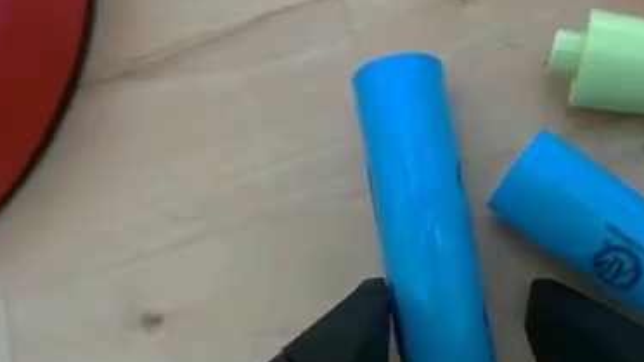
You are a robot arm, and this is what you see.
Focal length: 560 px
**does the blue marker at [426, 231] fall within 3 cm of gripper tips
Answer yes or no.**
Yes.

